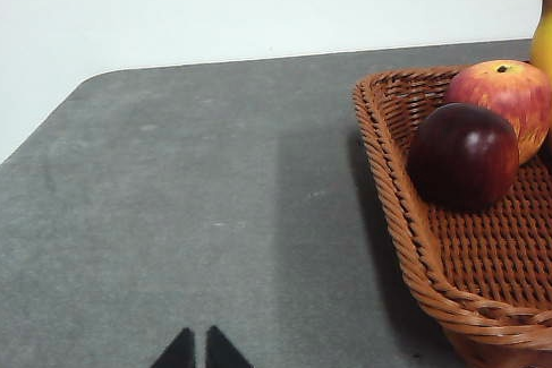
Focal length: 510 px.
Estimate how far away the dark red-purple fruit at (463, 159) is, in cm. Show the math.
Real span ≈ 6.4 cm
Edge pixels: (451, 207), (477, 106)
Span in the image = √((477 − 451)² + (207 − 106)²) = 104 px
Distance from the camera = focal length × real span / span in the image = 510 × 6.4 / 104 = 31.4 cm
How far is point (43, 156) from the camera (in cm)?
51.4
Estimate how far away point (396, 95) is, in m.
0.428
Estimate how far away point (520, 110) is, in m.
0.336
